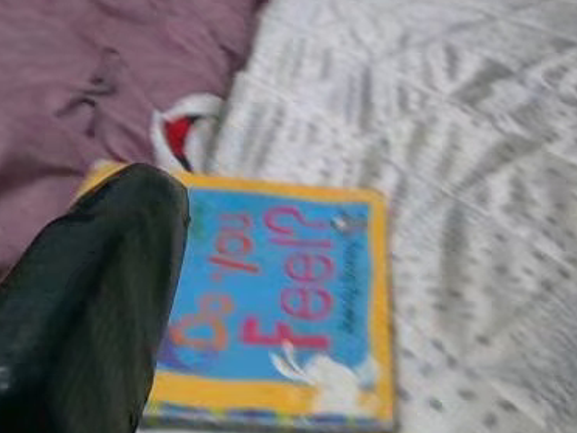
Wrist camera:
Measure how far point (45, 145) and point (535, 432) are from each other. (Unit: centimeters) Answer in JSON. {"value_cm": 31.9}
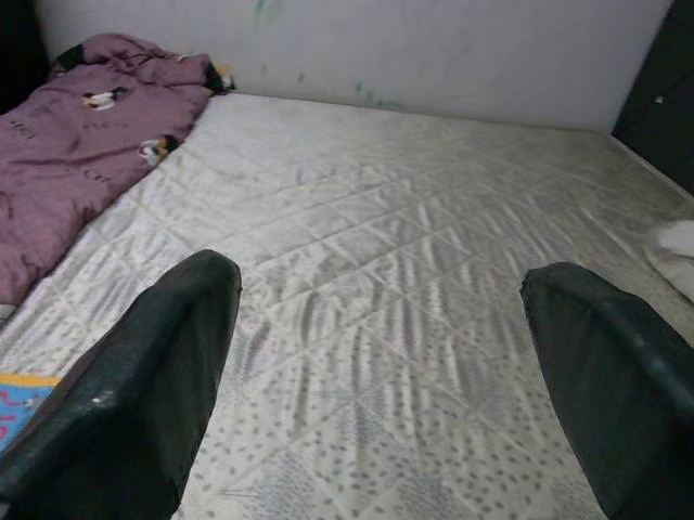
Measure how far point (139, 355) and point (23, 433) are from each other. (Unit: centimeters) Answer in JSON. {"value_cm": 1.5}
